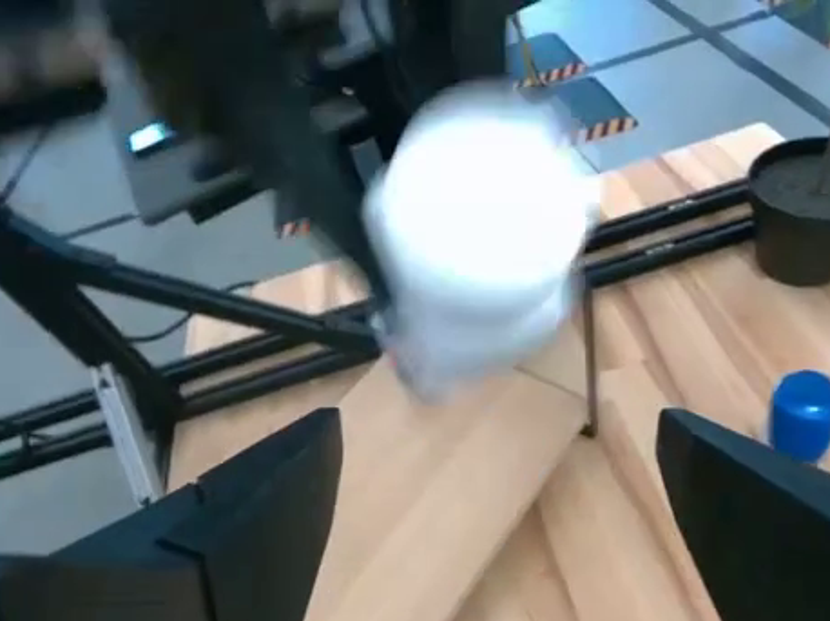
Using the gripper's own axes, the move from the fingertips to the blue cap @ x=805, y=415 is 9in right, 5in down and 9in forward.
